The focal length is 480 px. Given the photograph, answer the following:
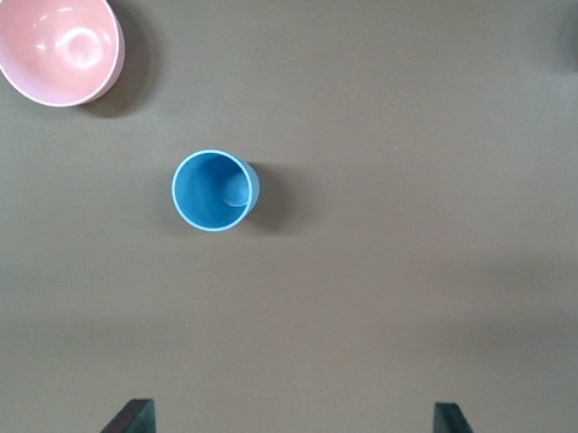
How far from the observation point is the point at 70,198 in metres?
0.597

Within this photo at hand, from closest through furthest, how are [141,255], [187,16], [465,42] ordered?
[465,42]
[187,16]
[141,255]

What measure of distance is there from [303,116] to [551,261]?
339 mm

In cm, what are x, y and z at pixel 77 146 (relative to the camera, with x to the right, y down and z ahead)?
(-24.9, -8.2, 58.8)

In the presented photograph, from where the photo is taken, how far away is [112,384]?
0.620m

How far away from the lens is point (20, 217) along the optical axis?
60.7 cm

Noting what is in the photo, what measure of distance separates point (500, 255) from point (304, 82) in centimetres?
30.5

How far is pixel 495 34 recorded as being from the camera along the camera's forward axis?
515mm

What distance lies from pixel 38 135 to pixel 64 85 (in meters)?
0.074

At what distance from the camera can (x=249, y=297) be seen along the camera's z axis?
0.584 metres

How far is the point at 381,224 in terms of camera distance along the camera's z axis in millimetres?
554

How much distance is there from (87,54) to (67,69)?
0.092 feet

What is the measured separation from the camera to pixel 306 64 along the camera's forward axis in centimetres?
54.4

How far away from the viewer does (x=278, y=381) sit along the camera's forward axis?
59.2 centimetres

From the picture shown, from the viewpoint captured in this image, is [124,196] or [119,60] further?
[124,196]

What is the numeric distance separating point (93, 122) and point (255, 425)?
422mm

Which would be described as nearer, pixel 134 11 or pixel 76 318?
pixel 134 11

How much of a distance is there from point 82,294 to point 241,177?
25.2 cm

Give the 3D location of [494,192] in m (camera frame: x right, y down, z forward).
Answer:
(0.238, -0.028, 0.534)

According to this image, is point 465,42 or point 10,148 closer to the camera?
point 465,42

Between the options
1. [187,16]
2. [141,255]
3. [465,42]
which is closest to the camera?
[465,42]

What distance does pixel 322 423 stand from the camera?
0.592 metres

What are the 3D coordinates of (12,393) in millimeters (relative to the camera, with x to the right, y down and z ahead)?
(-361, 233, 638)
